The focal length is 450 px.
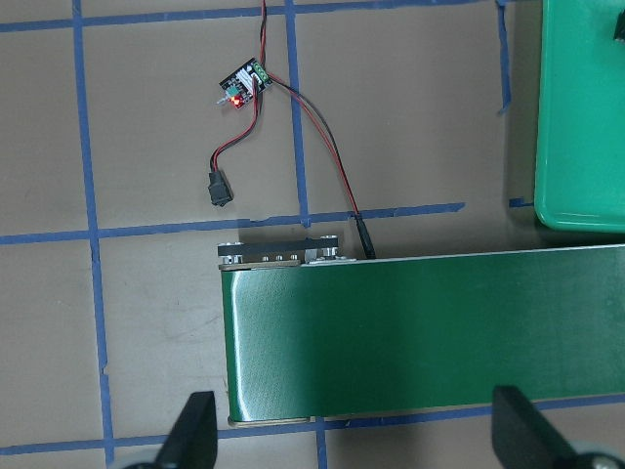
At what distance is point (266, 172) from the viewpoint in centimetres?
51.9

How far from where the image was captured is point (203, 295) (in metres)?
0.519

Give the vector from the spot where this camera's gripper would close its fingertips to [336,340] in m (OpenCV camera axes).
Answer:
(0.007, 0.047, 0.286)

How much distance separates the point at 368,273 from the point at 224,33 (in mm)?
318

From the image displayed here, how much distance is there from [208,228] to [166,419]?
0.741ft

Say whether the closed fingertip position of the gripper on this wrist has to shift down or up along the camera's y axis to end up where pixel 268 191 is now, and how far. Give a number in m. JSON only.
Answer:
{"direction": "up", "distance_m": 0.108}

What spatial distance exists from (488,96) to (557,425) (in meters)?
0.394

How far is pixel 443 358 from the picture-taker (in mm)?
451

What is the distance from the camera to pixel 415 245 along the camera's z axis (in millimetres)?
525

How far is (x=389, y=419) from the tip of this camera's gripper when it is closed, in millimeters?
403

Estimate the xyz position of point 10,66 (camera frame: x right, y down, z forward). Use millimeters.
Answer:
(-348, -189, 509)

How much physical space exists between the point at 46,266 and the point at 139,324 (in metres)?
0.124

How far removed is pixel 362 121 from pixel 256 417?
0.339 metres

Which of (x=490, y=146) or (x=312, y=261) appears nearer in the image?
(x=312, y=261)

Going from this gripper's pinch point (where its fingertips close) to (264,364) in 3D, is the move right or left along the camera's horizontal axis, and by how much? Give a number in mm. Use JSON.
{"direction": "left", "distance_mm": 64}

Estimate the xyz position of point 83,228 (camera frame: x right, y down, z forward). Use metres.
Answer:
(-0.266, -0.006, 0.514)

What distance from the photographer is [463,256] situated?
1.478 feet

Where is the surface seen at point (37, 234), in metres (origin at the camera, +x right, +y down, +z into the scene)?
(-0.318, 0.000, 0.513)

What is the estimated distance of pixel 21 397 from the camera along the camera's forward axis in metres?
0.514

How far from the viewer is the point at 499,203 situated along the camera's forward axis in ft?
1.724

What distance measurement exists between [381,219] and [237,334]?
20.7cm

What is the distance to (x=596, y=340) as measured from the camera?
45.8 cm

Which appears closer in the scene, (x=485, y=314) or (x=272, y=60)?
(x=485, y=314)

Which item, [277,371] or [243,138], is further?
[243,138]

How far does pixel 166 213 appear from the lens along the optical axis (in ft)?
1.694
